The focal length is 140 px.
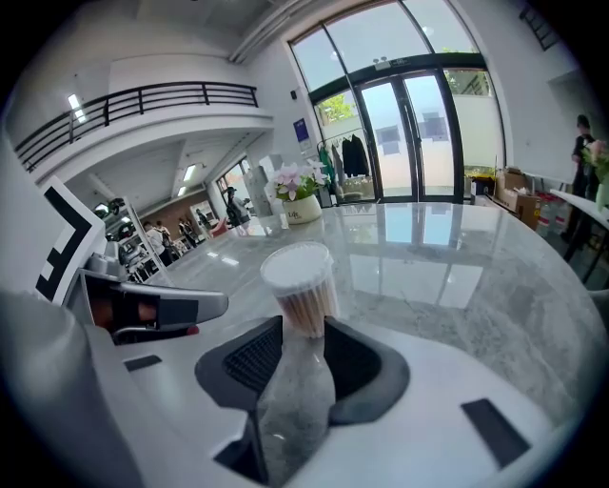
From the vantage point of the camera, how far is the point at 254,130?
102.05 inches

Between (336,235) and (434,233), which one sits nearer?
(434,233)

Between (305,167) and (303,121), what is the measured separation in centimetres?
306.1

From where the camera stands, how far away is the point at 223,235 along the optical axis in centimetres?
69.4

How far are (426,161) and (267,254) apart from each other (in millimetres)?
3097

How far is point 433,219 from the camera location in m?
0.245

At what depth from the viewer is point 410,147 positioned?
6.135 ft

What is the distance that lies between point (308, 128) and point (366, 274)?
3308 mm

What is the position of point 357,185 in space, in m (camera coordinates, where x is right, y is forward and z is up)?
(1.145, 2.843, 1.348)

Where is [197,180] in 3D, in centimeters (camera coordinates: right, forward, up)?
(-428.4, 468.2, 271.1)

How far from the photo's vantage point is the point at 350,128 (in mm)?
2244

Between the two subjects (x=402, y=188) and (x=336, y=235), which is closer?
(x=336, y=235)

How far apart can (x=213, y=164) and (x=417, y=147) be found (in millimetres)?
5781

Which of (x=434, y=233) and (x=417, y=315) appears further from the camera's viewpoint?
(x=434, y=233)

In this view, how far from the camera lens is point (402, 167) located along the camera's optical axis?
2139 millimetres

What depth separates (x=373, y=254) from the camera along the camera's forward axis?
21.0 centimetres

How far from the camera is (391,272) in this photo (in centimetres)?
16.7
